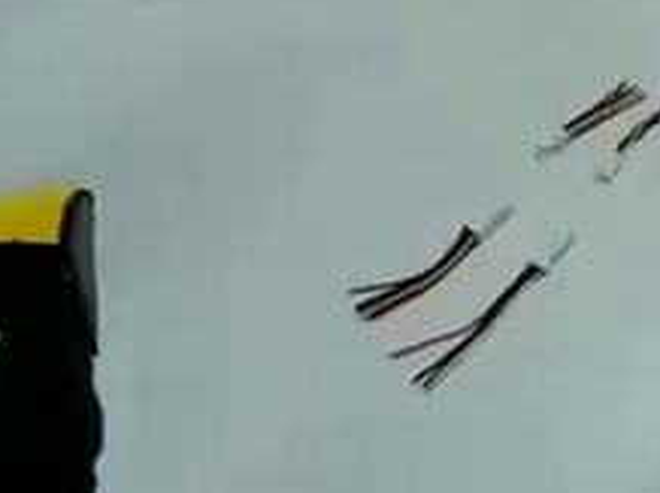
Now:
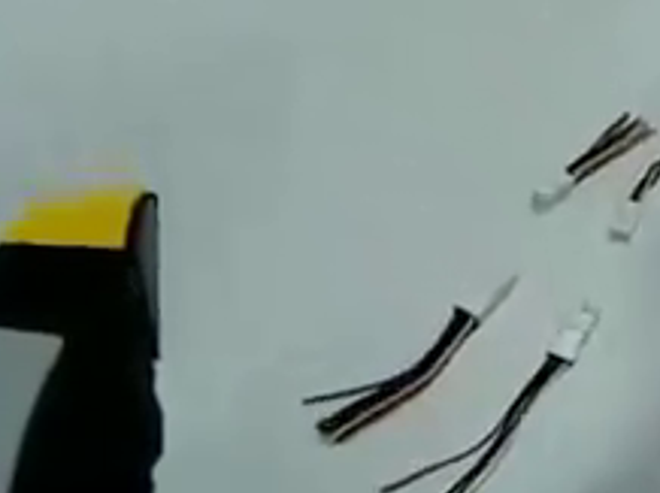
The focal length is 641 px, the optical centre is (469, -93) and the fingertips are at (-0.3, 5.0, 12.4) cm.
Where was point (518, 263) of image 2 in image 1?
[516, 196]
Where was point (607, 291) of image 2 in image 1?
[585, 220]
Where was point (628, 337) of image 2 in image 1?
[600, 254]
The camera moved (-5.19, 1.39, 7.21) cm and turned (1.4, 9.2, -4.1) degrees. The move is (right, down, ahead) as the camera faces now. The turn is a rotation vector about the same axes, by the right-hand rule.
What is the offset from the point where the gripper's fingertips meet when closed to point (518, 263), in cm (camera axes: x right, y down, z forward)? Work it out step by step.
Same point in image 1: (516, 196)
Lens distortion: large, but it mostly cancels out here
With the camera's turn undone = (516, 196) rotated by (-1.4, -9.2, 4.1) degrees = (391, 215)
Disparity in x = 391 - 518 = -127 px
Pixels from centre = 391 - 469 = -78 px
Depth = (focal length * move right - pixels from centre * move ahead) / disparity = (641 * (-5.19) - (-78) * 7.21) / (-127) = (-3326.79 - (-562.38)) / (-127) = -2764.41 / (-127) = 21.8 cm
Right of the camera ≈ 1.9 cm
Down from the camera ≈ 13.6 cm
Offset = (right, down, depth) - fingertips = (1.9, 13.6, 21.8) - (-0.3, 5.0, 12.4) = (2.2, 8.6, 9.4) cm
Between the fingers? no
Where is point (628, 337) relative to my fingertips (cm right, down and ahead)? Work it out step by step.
Same point in image 1: (600, 254)
Lens distortion: too large to triangulate
Depth by eye ≈ 18.6 cm
Right of the camera ≈ 5.7 cm
Down from the camera ≈ 15.3 cm
Offset = (right, down, depth) - fingertips = (5.7, 15.3, 18.6) - (-0.3, 5.0, 12.4) = (6.0, 10.3, 6.2) cm
Between the fingers? no
